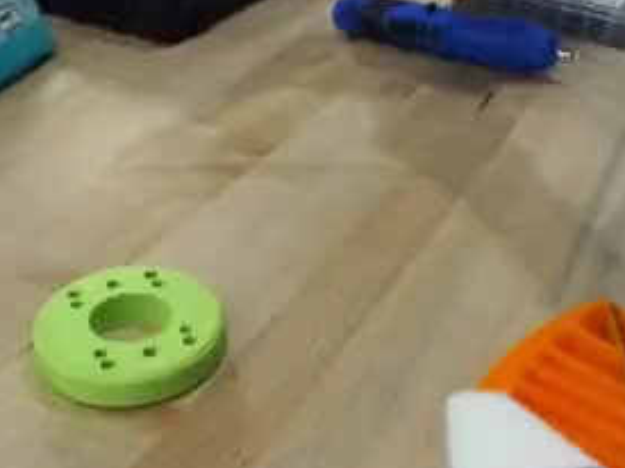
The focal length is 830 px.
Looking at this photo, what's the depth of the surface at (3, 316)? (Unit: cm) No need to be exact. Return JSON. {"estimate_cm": 44}
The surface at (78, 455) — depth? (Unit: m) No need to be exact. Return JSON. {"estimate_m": 0.36}
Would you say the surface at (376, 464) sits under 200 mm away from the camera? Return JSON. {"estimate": false}
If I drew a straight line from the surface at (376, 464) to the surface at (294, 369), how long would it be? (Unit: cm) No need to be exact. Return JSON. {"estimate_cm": 7}
